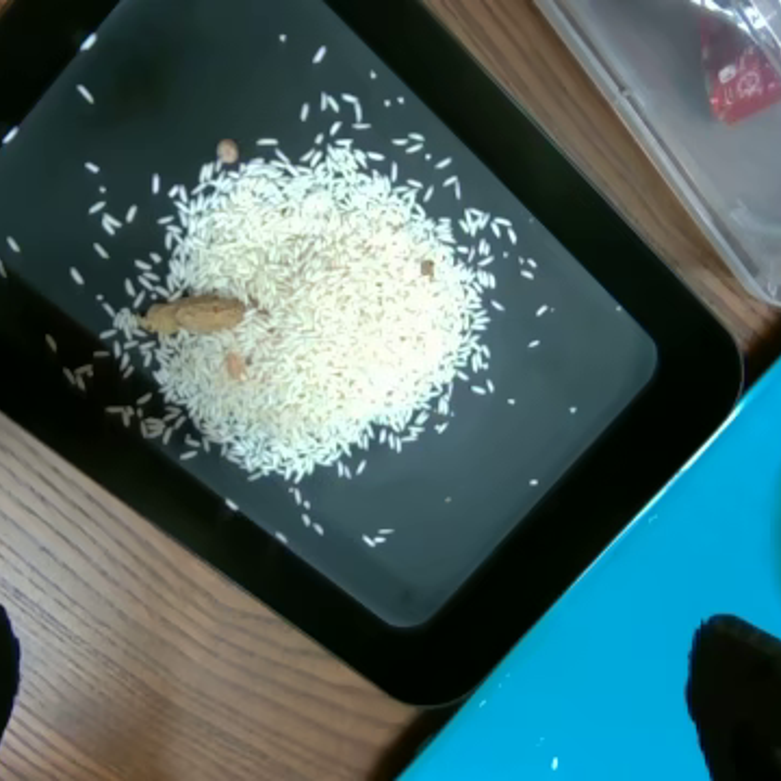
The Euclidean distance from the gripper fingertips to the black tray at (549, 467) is 0.220 metres.
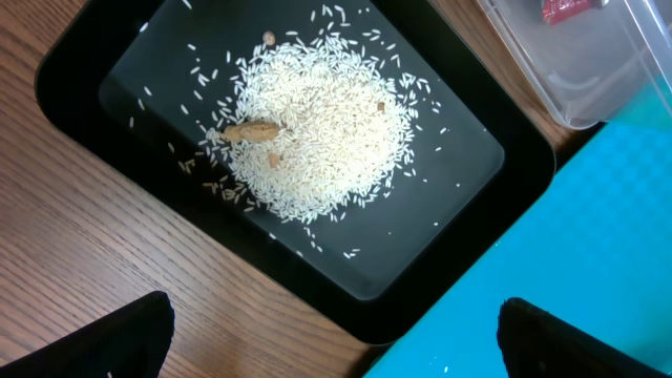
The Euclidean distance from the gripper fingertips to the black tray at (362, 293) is 0.189 metres.
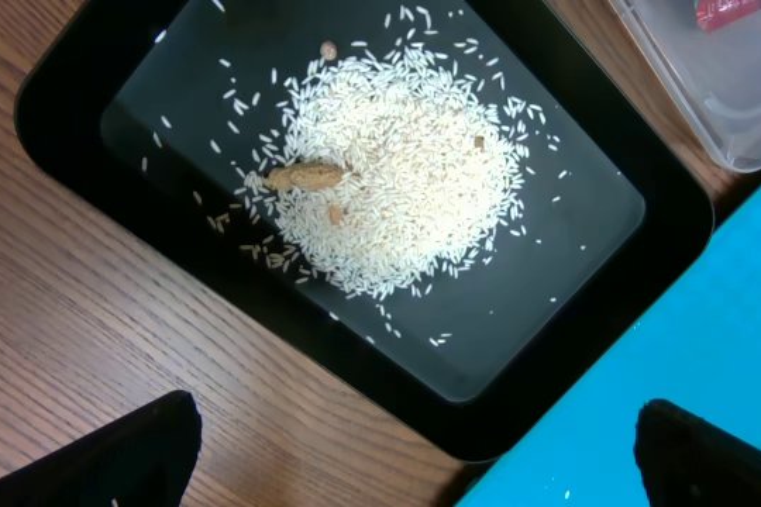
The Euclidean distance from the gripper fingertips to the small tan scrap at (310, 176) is 0.158 metres.
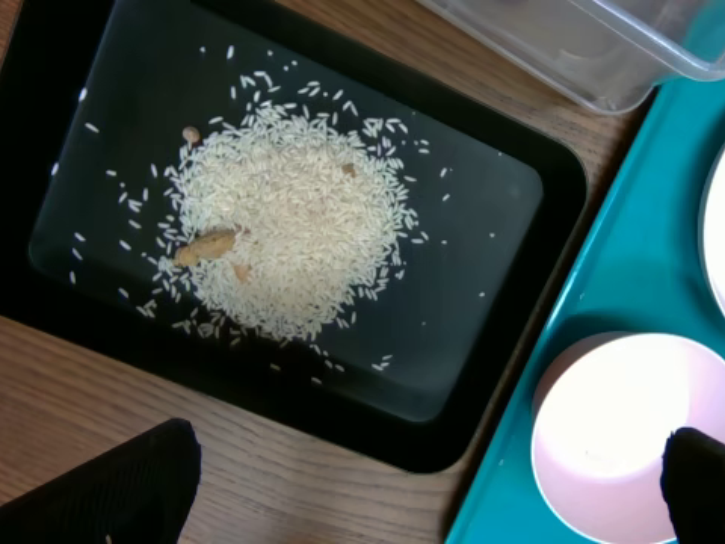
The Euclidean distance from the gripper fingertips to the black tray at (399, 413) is 0.205 metres.
